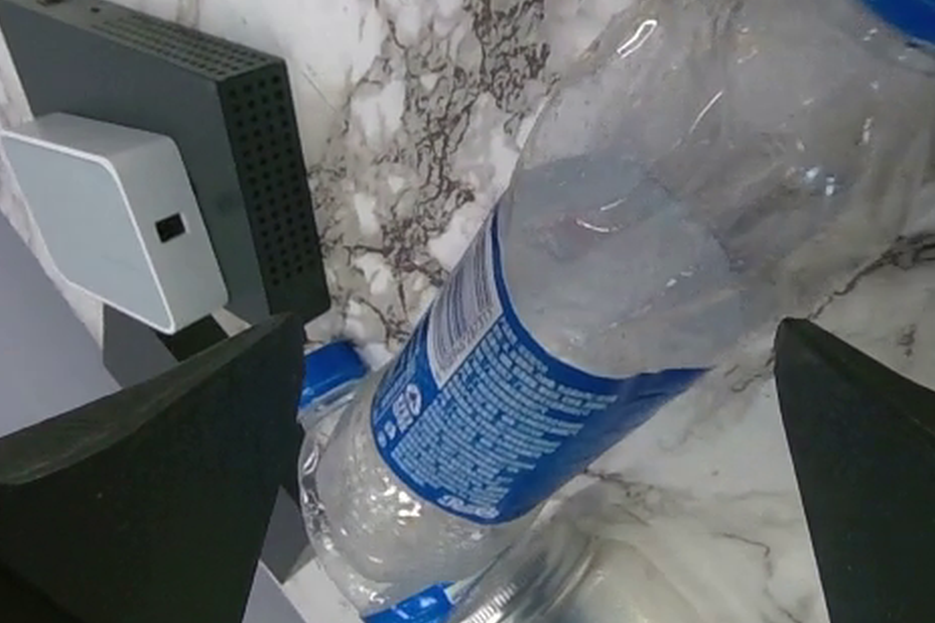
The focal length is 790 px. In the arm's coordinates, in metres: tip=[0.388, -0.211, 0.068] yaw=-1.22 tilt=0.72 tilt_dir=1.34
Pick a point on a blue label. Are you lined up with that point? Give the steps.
Blue label: at (484, 422)
Where the gripper would land if lowered vertically: (539, 335)
Error right in the picture ≈ -0.010 m
Error up in the picture ≈ -0.023 m
Picture right, in the arm's axes = (cos(yaw), sin(yaw)) = (cos(-1.22), sin(-1.22)) = (0.344, -0.939)
Picture up, in the arm's axes = (-sin(yaw), cos(yaw)) = (0.939, 0.344)
Move = error right · picture right + error up · picture up = -0.010 · (0.344, -0.939) + (-0.023) · (0.939, 0.344) = (-0.025, 0.001) m
Target = tip + move = (0.388, -0.211) + (-0.025, 0.001) = (0.363, -0.210) m
Distance to move = √((-0.025)² + 0.001²) = 0.025 m
Lined up (within 0.02 m)? 0.025 ≥ 0.02, so no
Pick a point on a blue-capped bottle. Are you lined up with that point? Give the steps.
Blue-capped bottle: at (726, 156)
Where the gripper would land if lowered vertically: (539, 335)
Error right in the picture ≈ 0.033 m
Error up in the picture ≈ 0.044 m
Picture right, in the arm's axes = (cos(yaw), sin(yaw)) = (cos(-1.22), sin(-1.22)) = (0.344, -0.939)
Picture up, in the arm's axes = (-sin(yaw), cos(yaw)) = (0.939, 0.344)
Move = error right · picture right + error up · picture up = 0.033 · (0.344, -0.939) + 0.044 · (0.939, 0.344) = (0.053, -0.016) m
Target = tip + move = (0.388, -0.211) + (0.053, -0.016) = (0.441, -0.227) m
Distance to move = √(0.053² + (-0.016)²) = 0.055 m
Lined up (within 0.02 m)? 0.055 ≥ 0.02, so no
